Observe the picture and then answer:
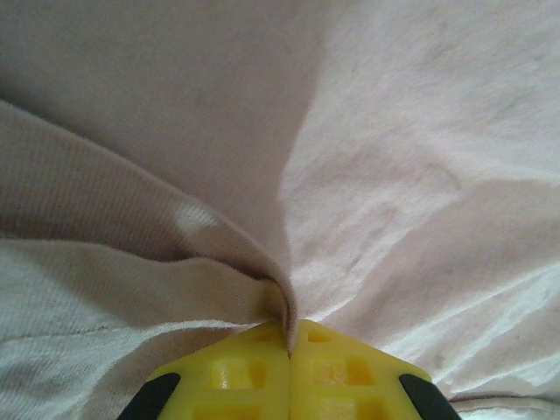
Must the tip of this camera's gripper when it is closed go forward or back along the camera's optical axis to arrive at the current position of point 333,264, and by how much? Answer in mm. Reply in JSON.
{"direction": "forward", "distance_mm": 28}

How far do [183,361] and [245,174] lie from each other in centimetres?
4.6

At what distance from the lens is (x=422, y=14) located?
0.280ft

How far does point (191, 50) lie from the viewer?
0.231ft

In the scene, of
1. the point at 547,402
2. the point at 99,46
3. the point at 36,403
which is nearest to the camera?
the point at 99,46

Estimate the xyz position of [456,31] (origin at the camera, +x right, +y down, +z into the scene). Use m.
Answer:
(0.046, -0.048, 0.092)

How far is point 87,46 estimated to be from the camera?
6.4cm

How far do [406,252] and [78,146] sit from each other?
0.372 feet

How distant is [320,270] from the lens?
4.70 inches

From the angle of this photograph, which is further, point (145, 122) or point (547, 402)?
point (547, 402)

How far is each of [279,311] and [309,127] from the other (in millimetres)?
50

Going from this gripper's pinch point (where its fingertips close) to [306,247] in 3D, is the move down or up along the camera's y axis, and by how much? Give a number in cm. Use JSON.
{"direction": "up", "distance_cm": 2.3}

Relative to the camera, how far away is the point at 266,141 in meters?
0.087

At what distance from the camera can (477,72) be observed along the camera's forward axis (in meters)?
0.101

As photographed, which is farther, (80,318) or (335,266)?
(335,266)

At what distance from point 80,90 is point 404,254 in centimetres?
11.6

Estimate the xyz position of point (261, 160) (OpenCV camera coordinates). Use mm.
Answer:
(-6, -13, 89)

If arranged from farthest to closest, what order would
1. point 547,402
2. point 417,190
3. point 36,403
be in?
1. point 547,402
2. point 417,190
3. point 36,403

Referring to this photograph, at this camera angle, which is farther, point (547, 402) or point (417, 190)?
point (547, 402)

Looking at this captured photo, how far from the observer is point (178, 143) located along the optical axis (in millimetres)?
79

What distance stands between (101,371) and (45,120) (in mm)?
71

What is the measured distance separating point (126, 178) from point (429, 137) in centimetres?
8.8

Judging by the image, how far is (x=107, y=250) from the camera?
80 mm

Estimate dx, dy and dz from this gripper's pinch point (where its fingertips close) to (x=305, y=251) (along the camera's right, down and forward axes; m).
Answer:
(0.006, -0.022, 0.019)

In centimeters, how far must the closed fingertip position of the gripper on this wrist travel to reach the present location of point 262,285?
1.6

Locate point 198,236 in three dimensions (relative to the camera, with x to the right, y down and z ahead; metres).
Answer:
(-0.021, 0.006, 0.085)

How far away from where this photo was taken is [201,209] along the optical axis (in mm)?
81
